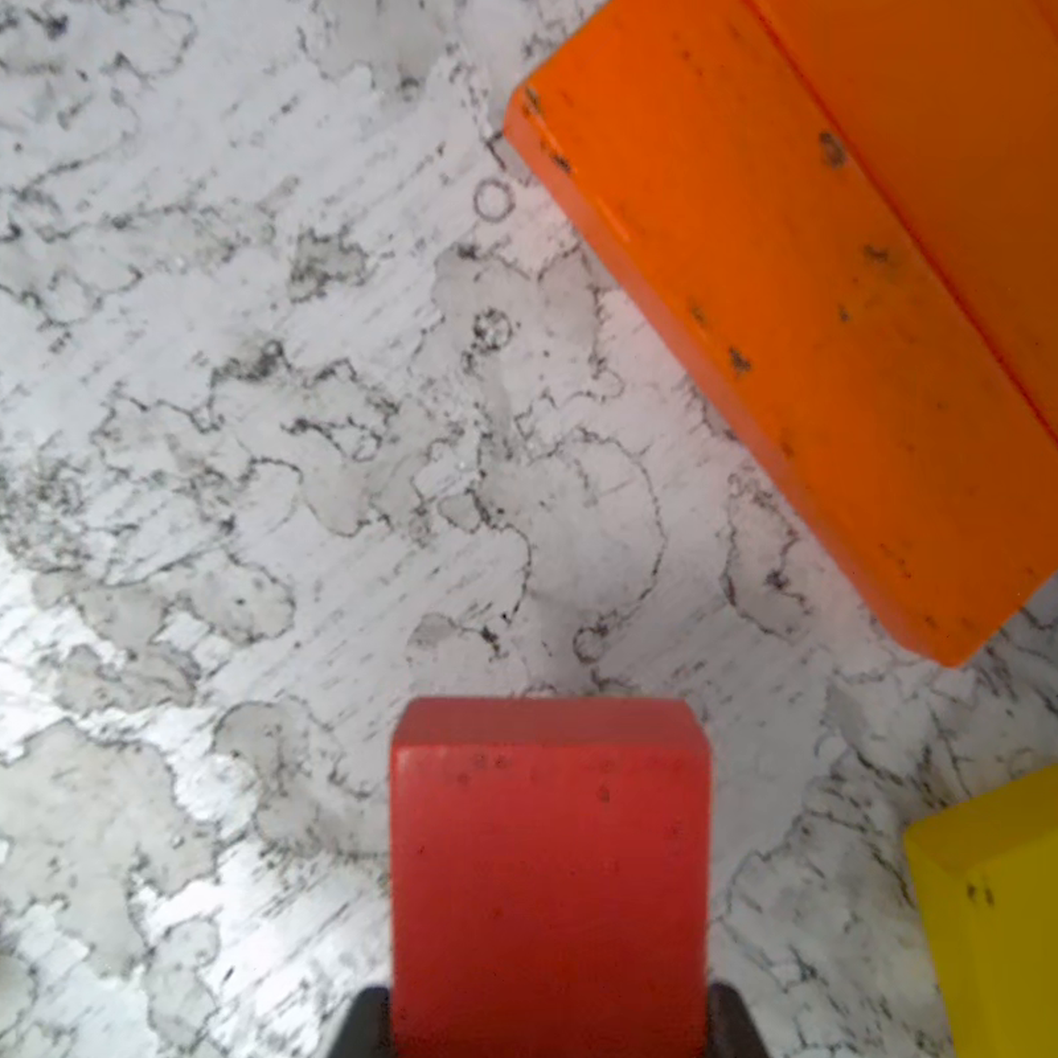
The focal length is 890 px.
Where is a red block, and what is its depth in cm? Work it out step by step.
Pixel: (546, 798)
Endpoints: (393, 1030), (704, 1030)
Span in pixels = 704 − 393 = 311 px
True span ≈ 2.9 cm
Depth = focal length × true span ÷ span in pixels = 890 × 2.9 ÷ 311 = 8.3 cm
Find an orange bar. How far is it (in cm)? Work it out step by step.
Pixel: (671, 131)
Endpoints: (591, 19), (1021, 601)
Span in pixels = √((1021 − 591)² + (601 − 19)²) = 724 px
True span ≈ 8.7 cm
Depth = focal length × true span ÷ span in pixels = 890 × 8.7 ÷ 724 = 10.7 cm
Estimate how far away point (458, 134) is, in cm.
11.7
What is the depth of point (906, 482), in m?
0.114
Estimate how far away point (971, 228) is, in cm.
11.2
